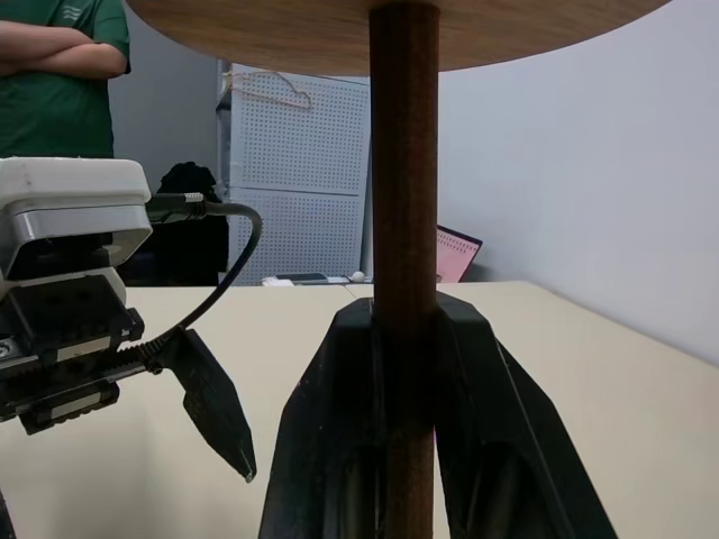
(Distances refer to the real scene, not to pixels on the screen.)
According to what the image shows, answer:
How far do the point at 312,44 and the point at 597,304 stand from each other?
75.5 cm

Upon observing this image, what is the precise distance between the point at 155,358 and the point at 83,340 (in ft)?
0.12

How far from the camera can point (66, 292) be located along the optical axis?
0.522 feet

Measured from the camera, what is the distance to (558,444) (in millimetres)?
61

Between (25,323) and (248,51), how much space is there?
0.384ft

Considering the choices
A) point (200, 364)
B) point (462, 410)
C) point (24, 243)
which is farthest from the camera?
point (200, 364)

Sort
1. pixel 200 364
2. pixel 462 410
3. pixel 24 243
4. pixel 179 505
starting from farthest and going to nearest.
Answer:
pixel 179 505, pixel 200 364, pixel 24 243, pixel 462 410

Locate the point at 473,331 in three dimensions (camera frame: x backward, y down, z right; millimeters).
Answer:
(-75, 11, 20)

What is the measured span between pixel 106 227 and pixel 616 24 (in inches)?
5.91

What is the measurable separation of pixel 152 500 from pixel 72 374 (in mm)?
143

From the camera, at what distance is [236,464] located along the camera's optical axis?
0.17 metres

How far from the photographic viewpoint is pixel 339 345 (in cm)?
7.2

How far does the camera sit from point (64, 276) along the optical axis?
0.16 metres

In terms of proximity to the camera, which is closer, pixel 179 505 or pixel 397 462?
pixel 397 462

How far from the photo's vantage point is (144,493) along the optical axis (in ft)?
0.90

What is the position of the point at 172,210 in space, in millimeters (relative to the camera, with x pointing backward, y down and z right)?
(-169, -22, -69)

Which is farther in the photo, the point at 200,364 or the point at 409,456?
the point at 200,364

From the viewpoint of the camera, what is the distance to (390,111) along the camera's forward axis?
7.8 centimetres

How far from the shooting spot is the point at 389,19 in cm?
7.9

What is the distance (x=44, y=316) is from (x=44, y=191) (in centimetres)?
4.6

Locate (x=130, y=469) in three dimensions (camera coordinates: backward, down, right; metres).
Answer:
(-0.291, 0.133, -0.147)

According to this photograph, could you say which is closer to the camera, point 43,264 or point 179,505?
point 43,264

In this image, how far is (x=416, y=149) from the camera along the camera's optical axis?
7.7 centimetres
